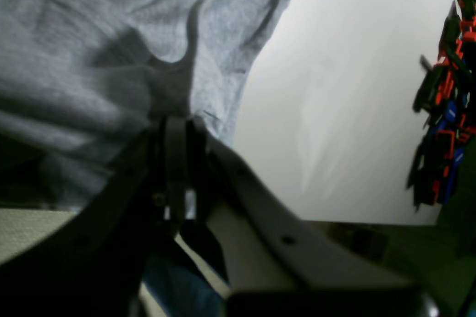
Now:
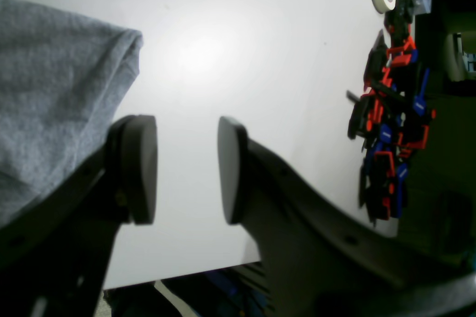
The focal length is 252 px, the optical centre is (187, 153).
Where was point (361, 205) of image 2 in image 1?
[408, 187]
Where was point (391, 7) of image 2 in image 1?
out of view
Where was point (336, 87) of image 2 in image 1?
[410, 51]
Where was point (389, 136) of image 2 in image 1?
[453, 115]
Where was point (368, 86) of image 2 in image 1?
[443, 55]
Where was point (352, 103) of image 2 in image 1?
[424, 71]
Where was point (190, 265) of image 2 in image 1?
hidden
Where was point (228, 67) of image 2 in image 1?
[300, 8]
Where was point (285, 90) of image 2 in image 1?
[355, 46]
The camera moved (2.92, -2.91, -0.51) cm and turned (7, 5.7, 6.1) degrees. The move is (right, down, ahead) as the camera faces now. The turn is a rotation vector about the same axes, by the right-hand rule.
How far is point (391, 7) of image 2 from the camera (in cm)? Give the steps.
In image 1: out of view, so can't triangulate
Depth: about 59.9 cm
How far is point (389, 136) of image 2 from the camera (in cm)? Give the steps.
In image 1: (453, 115)
Lens distortion: too large to triangulate
Depth: about 56.7 cm
